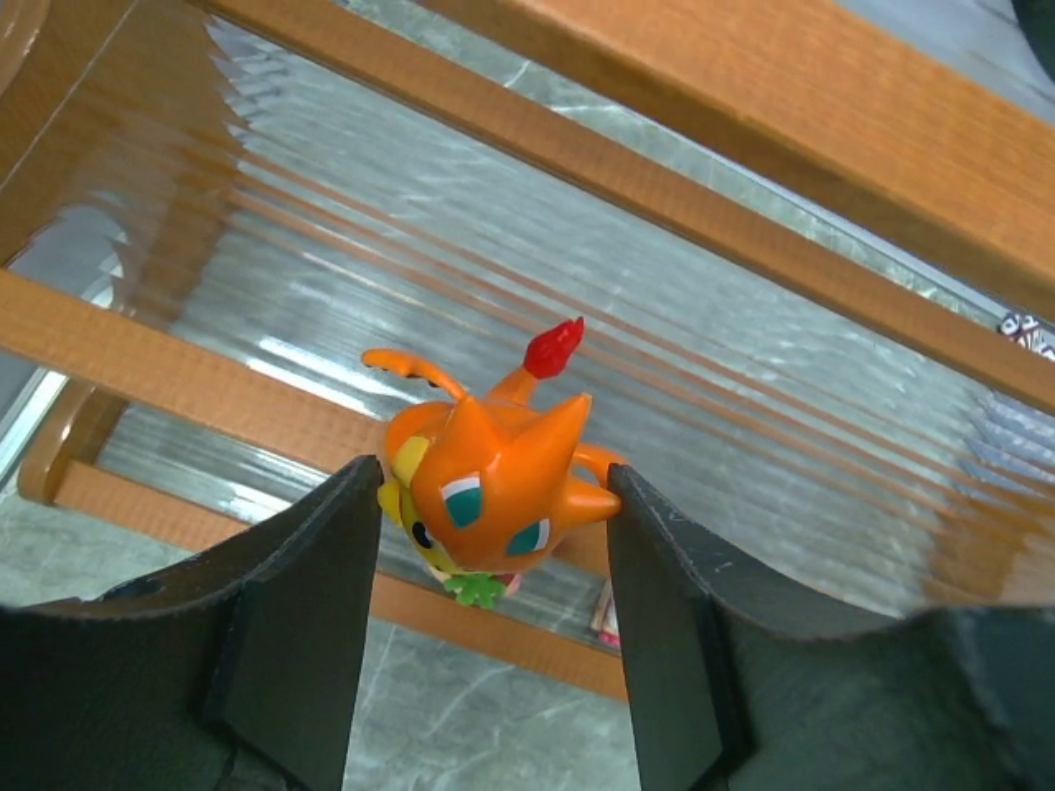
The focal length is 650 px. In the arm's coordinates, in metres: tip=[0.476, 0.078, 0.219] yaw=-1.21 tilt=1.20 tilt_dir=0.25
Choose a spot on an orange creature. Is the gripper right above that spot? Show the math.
Orange creature: pixel (495, 470)
Where the gripper would land: (499, 476)
Error right in the image ≈ -0.005 m
Error up in the image ≈ -0.002 m
Image right, in the arm's axes = (cos(yaw), sin(yaw)) = (cos(-1.21), sin(-1.21)) = (0.353, -0.936)
Image up, in the arm's axes = (-sin(yaw), cos(yaw)) = (0.936, 0.353)
Move = error right · image right + error up · image up = -0.005 · (0.353, -0.936) + (-0.002) · (0.936, 0.353) = (-0.004, 0.004) m
Target = tip + move = (0.476, 0.078) + (-0.004, 0.004) = (0.472, 0.082) m
Length of the move = √((-0.004)² + 0.004²) = 0.006 m
Lined up (within 0.02 m)? 0.006 < 0.02, so yes
